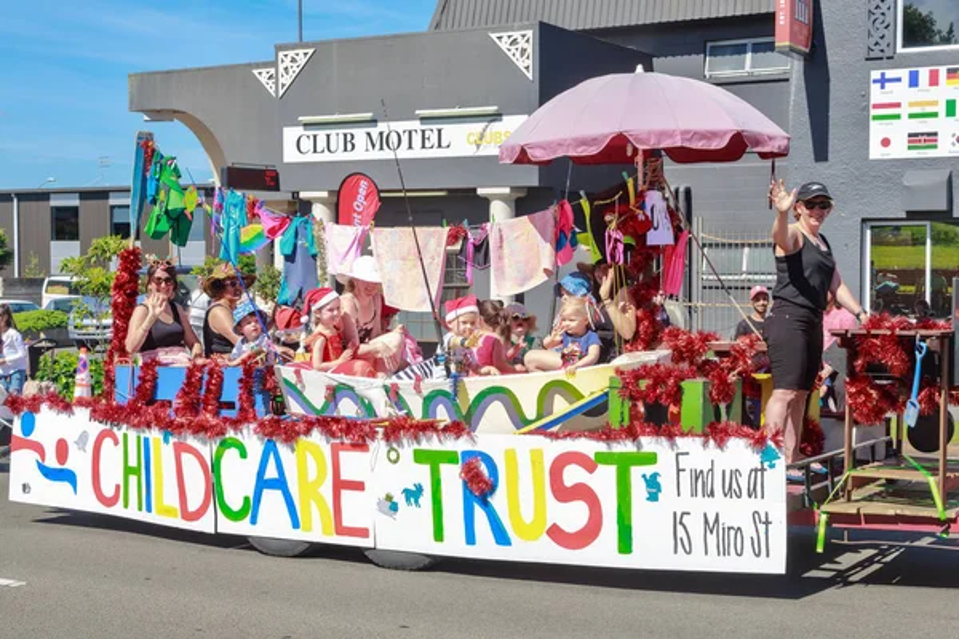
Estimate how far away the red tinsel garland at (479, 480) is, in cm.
730.9
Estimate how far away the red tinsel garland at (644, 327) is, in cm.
850.0
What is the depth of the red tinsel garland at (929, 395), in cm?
697.7
